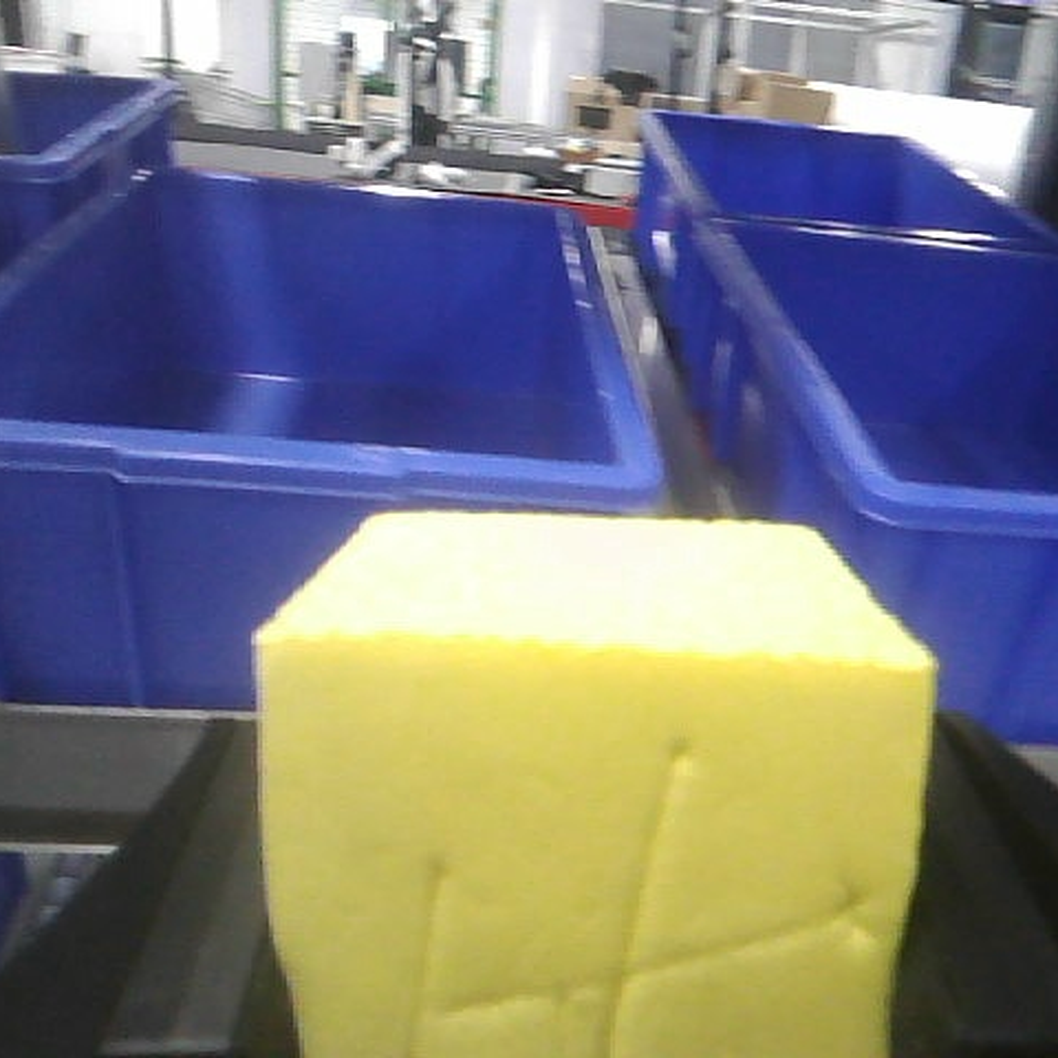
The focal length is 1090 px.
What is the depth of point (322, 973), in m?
0.086
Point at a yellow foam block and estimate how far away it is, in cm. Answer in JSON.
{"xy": [598, 818], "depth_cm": 8.4}
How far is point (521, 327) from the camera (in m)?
0.960
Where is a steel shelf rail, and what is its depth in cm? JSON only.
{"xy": [16, 772], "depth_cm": 53.5}
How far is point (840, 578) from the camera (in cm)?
9.7
